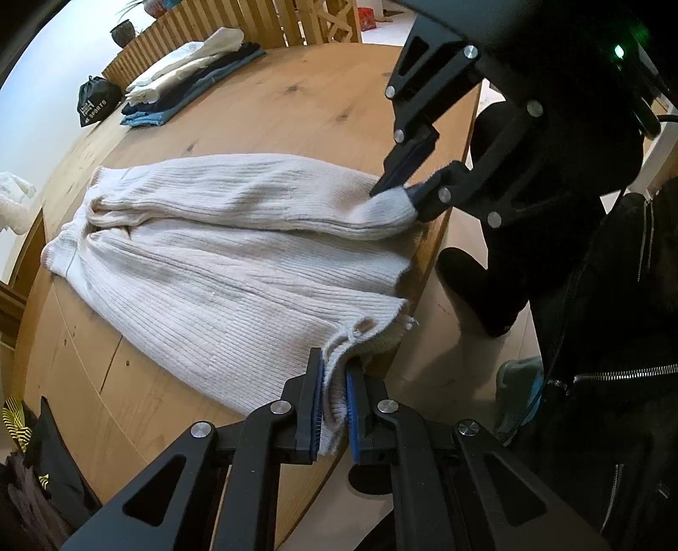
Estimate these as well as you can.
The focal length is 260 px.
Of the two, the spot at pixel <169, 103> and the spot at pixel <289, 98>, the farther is the spot at pixel <169, 103>.
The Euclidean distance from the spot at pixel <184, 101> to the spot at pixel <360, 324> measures 502mm.
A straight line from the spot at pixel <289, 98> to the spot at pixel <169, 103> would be 265mm long.
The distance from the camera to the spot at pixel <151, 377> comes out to 156mm.
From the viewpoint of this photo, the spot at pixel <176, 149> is 274mm away.
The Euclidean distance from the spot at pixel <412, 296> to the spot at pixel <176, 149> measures 351mm.
